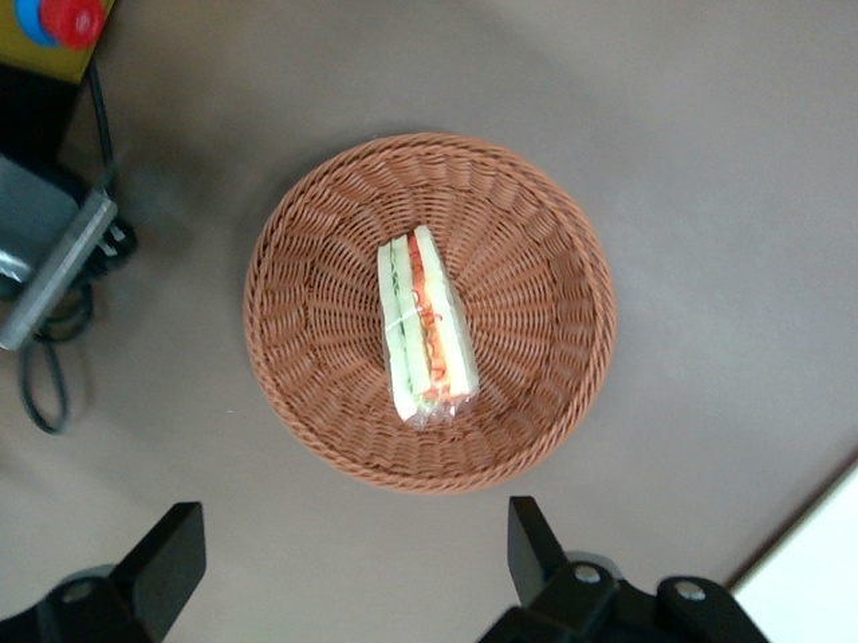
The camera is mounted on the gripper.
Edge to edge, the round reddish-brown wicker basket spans 0.290 m.
